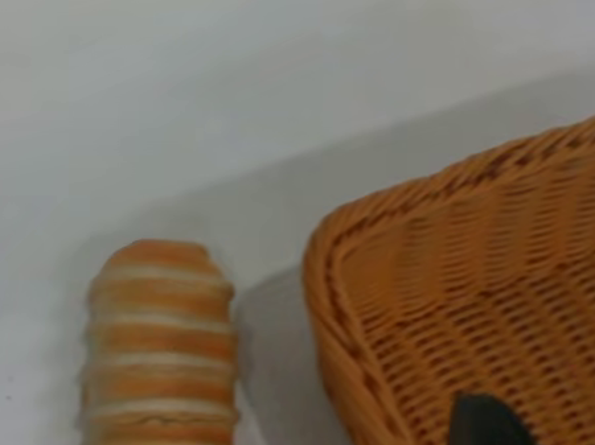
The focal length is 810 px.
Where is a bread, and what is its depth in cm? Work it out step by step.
Pixel: (160, 413)
Edge pixels: (84, 407), (235, 410)
Span in the image = sqrt((235 - 84)^2 + (410 - 407)^2) = 151 px
Real span ≈ 6.0 cm
Distance from the camera = focal length * real span / span in the image = 810 * 6.0 / 151 = 32.2 cm
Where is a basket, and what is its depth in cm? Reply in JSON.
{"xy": [500, 275], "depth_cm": 38.6}
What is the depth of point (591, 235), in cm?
39.9
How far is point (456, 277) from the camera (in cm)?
37.3
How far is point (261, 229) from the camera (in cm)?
39.5
